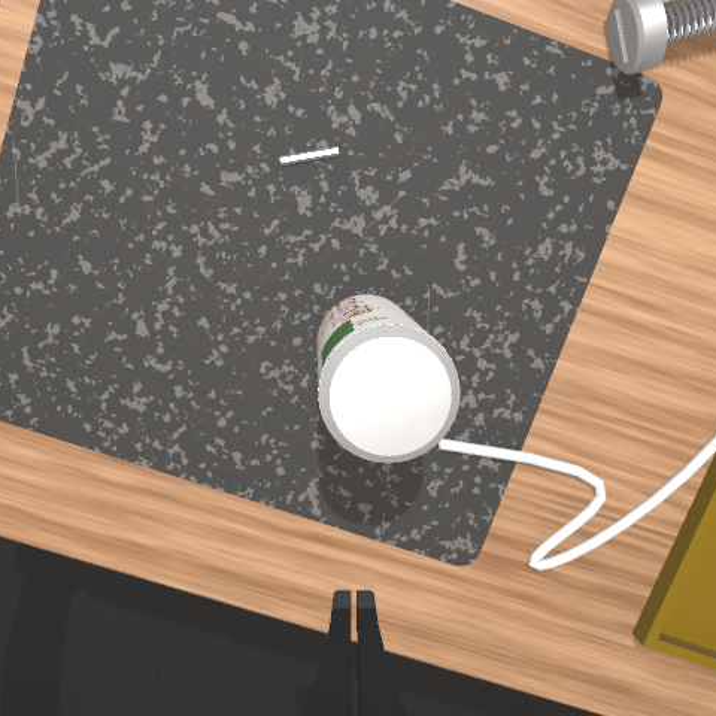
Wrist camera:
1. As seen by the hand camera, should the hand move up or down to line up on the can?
up
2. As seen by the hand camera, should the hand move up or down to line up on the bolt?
up
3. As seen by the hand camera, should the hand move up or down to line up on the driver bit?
up
